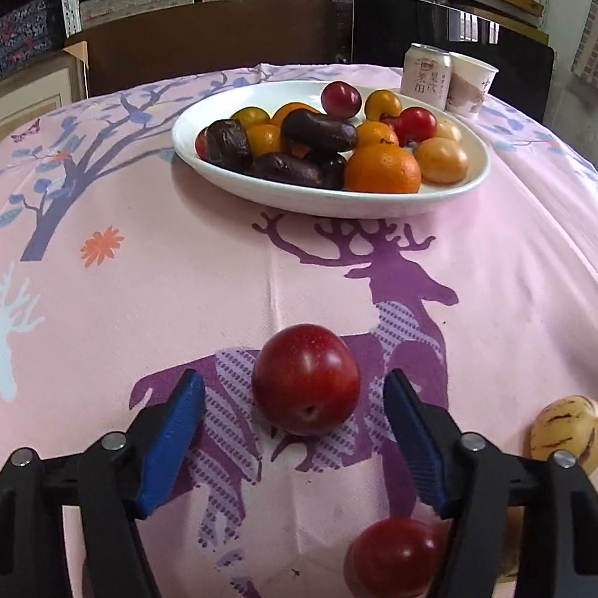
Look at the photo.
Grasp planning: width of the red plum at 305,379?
I'd put it at 37 millimetres.

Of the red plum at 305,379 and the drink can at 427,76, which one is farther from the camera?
The drink can, I'd say.

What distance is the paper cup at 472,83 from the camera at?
I'd estimate 334 millimetres.

